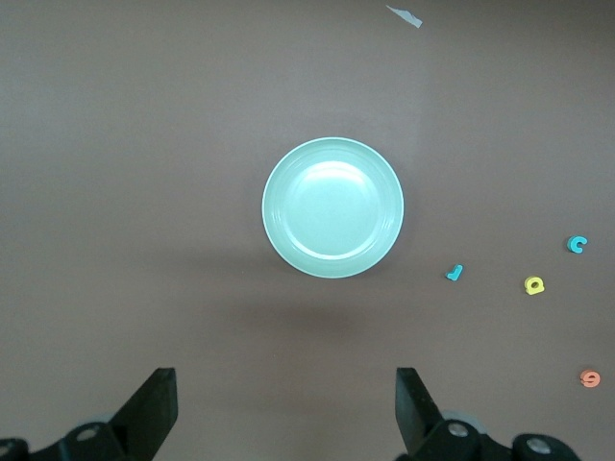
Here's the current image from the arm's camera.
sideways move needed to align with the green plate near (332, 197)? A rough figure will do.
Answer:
Right 4 cm
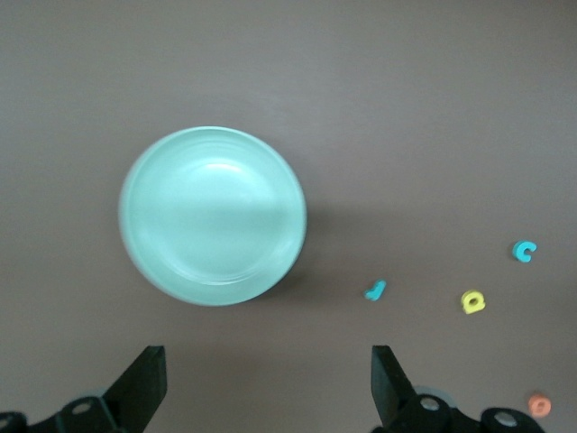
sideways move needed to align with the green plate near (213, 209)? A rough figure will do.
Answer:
Left 8 cm
